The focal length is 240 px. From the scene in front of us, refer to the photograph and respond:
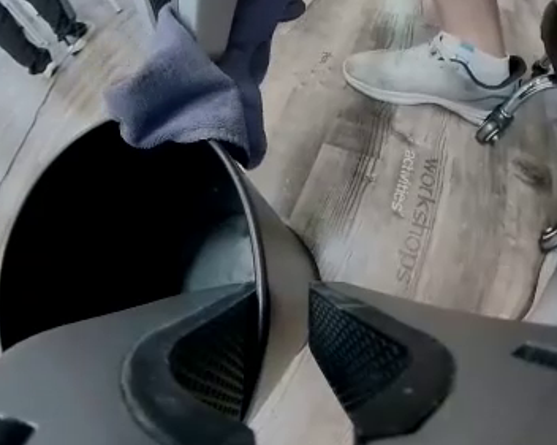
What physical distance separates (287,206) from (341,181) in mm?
91

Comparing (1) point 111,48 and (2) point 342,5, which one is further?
(1) point 111,48

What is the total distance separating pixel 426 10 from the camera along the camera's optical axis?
1.282 ft

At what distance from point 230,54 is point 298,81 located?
344mm

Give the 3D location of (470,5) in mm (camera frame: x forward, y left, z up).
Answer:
(176, -259, 268)

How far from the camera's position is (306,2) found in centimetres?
48.7

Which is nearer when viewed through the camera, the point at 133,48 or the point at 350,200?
the point at 350,200

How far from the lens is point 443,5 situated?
0.199 meters

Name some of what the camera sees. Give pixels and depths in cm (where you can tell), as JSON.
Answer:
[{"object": "thin bin wall", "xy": [271, 266]}, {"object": "cloth", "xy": [184, 97], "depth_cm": 11.2}]

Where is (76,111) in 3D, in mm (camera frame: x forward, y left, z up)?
(610, 692, 335)

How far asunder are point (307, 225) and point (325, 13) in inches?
21.76

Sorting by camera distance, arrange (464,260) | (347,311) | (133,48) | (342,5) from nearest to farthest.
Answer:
(347,311)
(464,260)
(342,5)
(133,48)

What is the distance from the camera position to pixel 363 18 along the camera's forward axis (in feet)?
1.398

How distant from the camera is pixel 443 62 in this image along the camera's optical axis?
0.256 metres

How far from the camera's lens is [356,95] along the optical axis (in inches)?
15.09

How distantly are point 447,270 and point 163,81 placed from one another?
0.367 metres

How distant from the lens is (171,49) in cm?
9.3

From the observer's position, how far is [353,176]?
350 millimetres
